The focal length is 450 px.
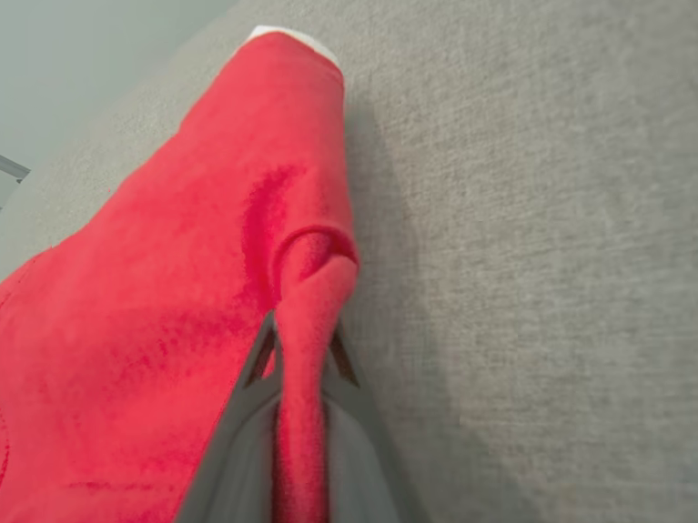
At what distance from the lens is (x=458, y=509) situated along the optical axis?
0.106 meters

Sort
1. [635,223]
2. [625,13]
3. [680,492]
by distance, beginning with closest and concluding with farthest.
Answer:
[680,492]
[635,223]
[625,13]

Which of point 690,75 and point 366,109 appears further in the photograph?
point 366,109

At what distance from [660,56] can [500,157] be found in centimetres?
4.4

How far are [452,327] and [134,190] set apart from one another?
11.1 centimetres

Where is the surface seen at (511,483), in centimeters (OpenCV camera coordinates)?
(3.6, 5.0, 10.3)

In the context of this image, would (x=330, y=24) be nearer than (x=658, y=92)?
No

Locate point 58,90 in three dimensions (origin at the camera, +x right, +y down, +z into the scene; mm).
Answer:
(-532, -318, 772)

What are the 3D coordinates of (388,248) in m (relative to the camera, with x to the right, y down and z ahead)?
(0.012, -0.004, 0.146)

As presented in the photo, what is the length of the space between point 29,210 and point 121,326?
0.401 metres

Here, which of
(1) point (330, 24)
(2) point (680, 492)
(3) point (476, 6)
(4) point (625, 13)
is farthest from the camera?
(1) point (330, 24)

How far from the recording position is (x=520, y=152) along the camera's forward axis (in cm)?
13.7

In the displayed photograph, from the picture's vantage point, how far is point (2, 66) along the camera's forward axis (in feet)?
2.386

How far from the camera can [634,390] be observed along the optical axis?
100 millimetres

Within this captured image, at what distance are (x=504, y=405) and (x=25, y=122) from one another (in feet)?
3.540

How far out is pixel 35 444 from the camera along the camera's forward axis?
0.127m

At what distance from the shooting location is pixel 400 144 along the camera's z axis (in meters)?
0.162

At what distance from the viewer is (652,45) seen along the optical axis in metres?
0.130

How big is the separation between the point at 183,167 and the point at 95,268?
0.043 metres

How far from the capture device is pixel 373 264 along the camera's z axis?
0.481ft

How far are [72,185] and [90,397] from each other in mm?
310

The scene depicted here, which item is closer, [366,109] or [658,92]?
[658,92]

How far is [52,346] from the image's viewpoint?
0.128 metres
